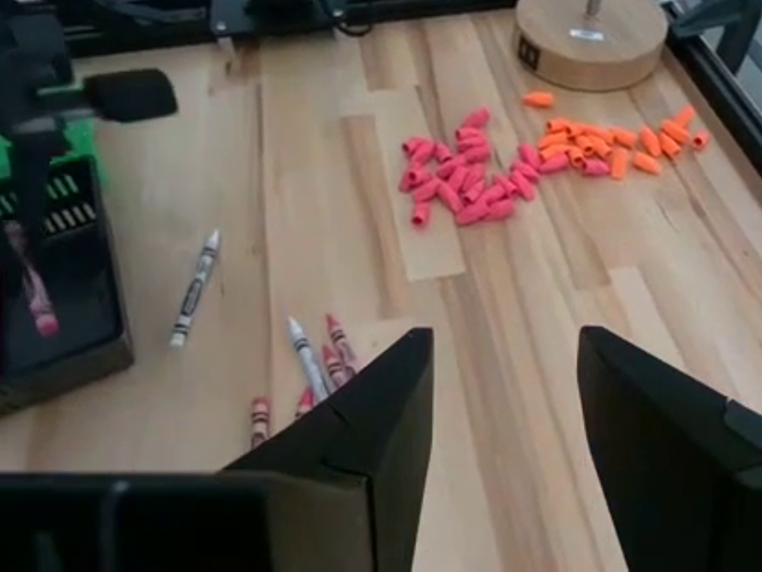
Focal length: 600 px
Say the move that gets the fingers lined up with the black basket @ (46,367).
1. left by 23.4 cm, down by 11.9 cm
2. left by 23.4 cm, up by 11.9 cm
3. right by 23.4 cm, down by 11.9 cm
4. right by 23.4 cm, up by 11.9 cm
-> 1
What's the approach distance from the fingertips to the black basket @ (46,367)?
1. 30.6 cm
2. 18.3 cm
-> 2
